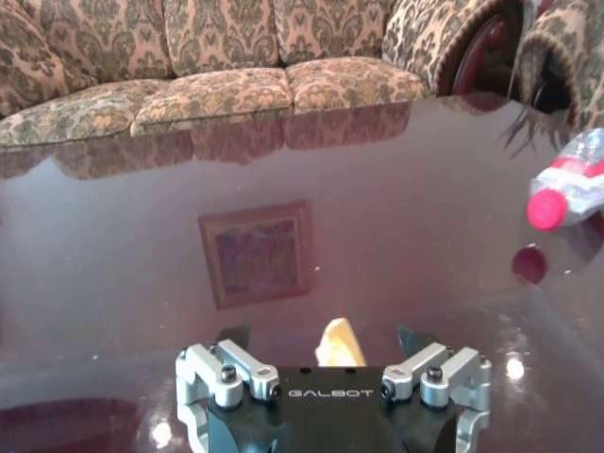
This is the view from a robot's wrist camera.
Distance between point (209, 31) and point (469, 207) please
Answer in cm.
143.0 centimetres
Is point (192, 332) or point (209, 31) the nearer one?
point (192, 332)
Are the camera and point (411, 79) separated by more than 270 centimetres?
nope
Can you tell if point (469, 207) is closer to the camera than point (16, 224)?
yep
Out of point (127, 134) and point (79, 268), which is closer in?
point (79, 268)
How far would I have to move to get from point (79, 268) to point (192, 332) in a straight line (cm)?
18.9 centimetres
How long would a straight line from point (411, 79) to point (16, 224) be (cm)?
112.4 centimetres
